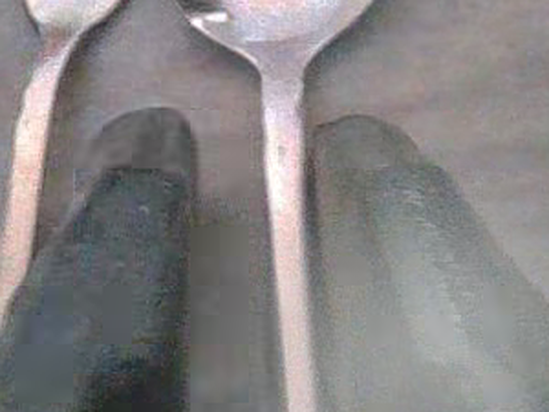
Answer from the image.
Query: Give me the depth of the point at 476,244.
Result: 7.6 centimetres
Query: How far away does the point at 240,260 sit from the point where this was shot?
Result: 10.3 centimetres
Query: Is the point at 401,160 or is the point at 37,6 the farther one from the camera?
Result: The point at 37,6
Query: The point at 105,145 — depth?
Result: 9.4 centimetres
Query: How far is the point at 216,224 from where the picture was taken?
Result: 10.6 centimetres
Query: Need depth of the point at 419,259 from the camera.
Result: 7.2 centimetres
